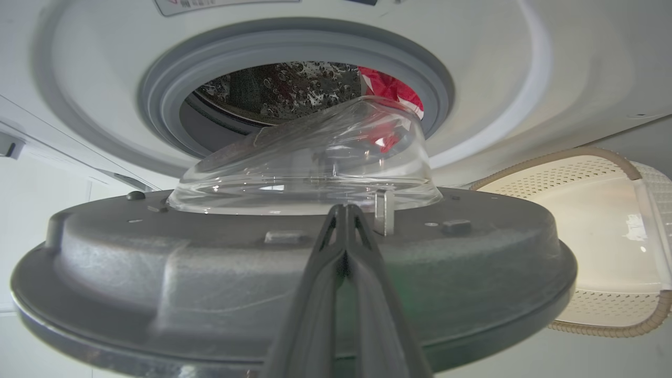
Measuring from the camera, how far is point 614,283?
355mm

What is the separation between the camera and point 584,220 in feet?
1.243

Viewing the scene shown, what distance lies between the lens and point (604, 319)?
354 mm

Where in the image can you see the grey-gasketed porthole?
(173, 74)

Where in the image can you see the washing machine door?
(158,284)

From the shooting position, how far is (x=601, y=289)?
1.217 ft

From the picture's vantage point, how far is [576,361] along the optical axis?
39.0 cm

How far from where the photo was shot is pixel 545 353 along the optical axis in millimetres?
445

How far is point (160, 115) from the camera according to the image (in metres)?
0.216
